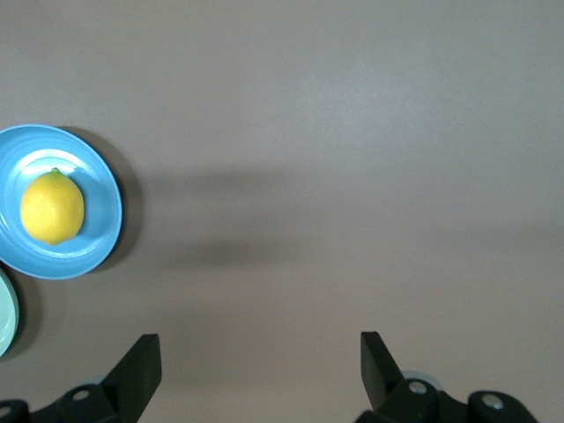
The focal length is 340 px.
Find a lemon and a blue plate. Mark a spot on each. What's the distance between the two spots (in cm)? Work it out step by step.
Lemon: at (51, 209), depth: about 38.9 cm
Blue plate: at (32, 149), depth: about 42.7 cm
Gap across the image: about 9.2 cm
Depth gap = 42.7 - 38.9 = 3.8 cm
Straight-line distance = sqrt(gap across the image^2 + depth gap^2) = sqrt(9.2^2 + 3.8^2) = 10.0 cm
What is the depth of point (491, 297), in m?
0.454
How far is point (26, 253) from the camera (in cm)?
45.0
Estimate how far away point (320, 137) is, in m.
0.420
